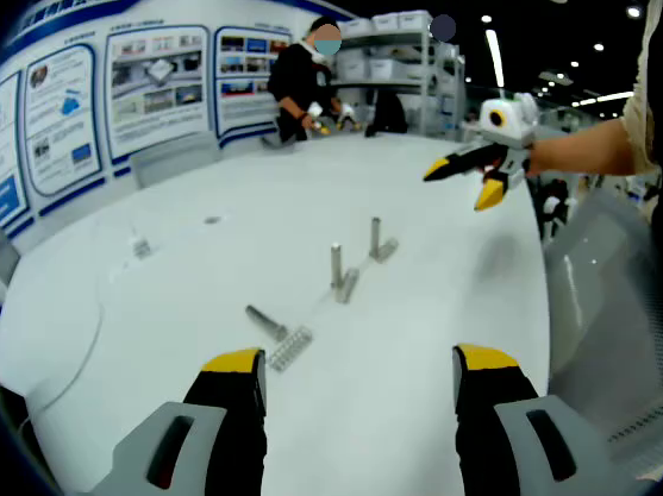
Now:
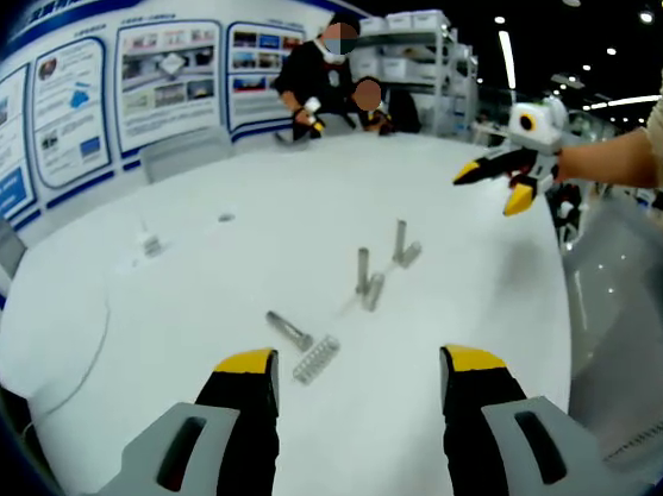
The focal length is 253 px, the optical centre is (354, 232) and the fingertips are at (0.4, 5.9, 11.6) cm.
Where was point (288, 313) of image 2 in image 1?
[265, 307]
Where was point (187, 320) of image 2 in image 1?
[175, 318]
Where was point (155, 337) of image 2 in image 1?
[146, 335]
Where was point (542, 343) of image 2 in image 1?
[520, 333]
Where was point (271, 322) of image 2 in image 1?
[251, 316]
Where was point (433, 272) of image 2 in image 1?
[410, 267]
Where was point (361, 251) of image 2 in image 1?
[334, 248]
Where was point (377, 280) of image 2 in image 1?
[352, 275]
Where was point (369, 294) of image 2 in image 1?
[343, 288]
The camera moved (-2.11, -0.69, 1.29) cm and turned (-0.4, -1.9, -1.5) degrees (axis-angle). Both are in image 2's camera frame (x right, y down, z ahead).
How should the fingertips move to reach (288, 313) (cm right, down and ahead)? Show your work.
Same point in image 1: (265, 307)
Lens distortion: too large to triangulate
Depth ≈ 26.0 cm
Right of the camera ≈ -7.2 cm
Down from the camera ≈ 9.0 cm
From the fingertips = (right, down, depth) - fingertips = (-7.2, 9.0, 26.0) - (0.4, 5.9, 11.6) = (-7.6, 3.1, 14.4) cm
Is that point where the fingertips would close? no
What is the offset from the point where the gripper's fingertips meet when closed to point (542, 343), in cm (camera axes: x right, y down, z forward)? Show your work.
Same point in image 1: (520, 333)
Lens distortion: too large to triangulate
Depth ≈ 20.5 cm
Right of the camera ≈ 21.1 cm
Down from the camera ≈ 12.5 cm
From the fingertips = (right, down, depth) - fingertips = (21.1, 12.5, 20.5) - (0.4, 5.9, 11.6) = (20.7, 6.6, 8.9) cm
Is that point where the fingertips would close? no
